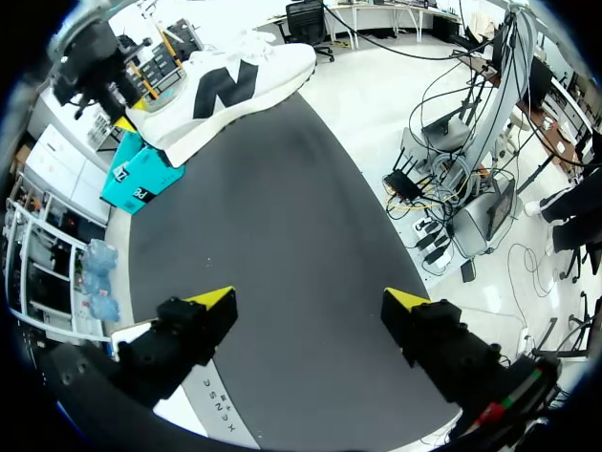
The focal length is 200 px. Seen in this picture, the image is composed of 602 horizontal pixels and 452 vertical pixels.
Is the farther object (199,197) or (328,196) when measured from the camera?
(199,197)

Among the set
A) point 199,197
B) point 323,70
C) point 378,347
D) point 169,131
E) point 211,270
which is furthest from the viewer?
point 323,70

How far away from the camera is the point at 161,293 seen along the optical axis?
0.388 metres

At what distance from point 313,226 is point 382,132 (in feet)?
4.399

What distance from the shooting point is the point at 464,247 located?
747 millimetres

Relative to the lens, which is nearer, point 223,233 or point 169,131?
point 169,131

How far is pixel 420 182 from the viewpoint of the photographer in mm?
957

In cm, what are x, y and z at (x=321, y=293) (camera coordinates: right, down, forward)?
(3.3, 10.9, 31.1)

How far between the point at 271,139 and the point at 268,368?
1.632ft

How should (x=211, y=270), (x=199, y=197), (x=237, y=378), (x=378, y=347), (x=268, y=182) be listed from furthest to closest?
1. (x=199, y=197)
2. (x=268, y=182)
3. (x=211, y=270)
4. (x=237, y=378)
5. (x=378, y=347)

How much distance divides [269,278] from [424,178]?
3.347 ft

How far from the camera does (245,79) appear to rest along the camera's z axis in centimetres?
19.4

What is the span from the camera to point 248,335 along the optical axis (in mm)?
311

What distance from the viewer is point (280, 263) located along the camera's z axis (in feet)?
1.135

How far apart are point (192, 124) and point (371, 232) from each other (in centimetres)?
31.5

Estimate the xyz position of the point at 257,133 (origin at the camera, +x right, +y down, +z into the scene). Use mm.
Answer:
(-117, -247, 490)

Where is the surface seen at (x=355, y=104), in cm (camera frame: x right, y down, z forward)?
(48.1, -107.3, 150.3)

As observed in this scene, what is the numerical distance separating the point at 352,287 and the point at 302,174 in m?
0.238

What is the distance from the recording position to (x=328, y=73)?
71.63 inches

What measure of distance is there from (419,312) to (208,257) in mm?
401

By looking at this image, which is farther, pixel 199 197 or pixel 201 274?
pixel 199 197

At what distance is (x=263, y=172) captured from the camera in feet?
1.409

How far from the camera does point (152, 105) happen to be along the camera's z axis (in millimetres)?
172
